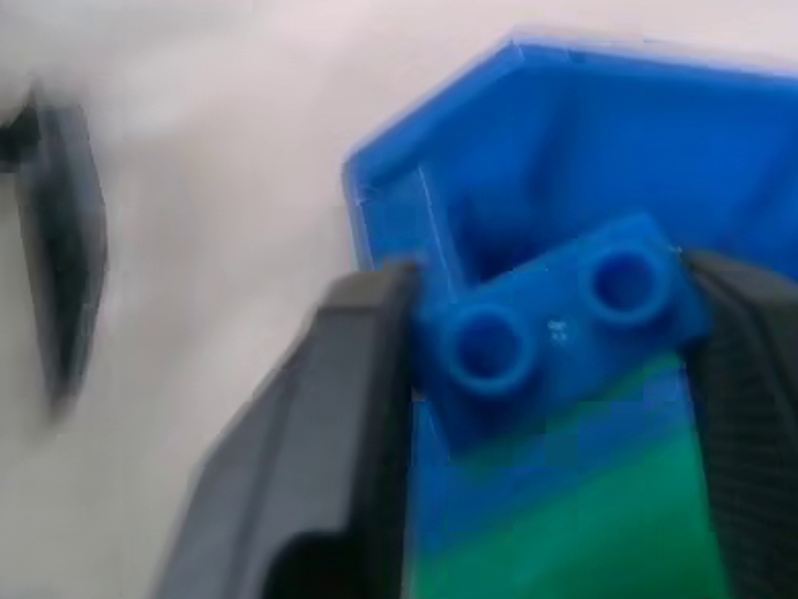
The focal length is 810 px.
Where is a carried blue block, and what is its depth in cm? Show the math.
Pixel: (564, 324)
Endpoints: (427, 395), (683, 271)
Apparent span = sqrt((683 - 427)**2 + (395 - 271)**2) = 284 px
Actual span ~ 3.1 cm
Depth = focal length * actual span / apparent span = 810 * 3.1 / 284 = 8.8 cm
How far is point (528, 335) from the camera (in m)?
0.086
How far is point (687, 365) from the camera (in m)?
0.092
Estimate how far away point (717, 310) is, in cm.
8.3
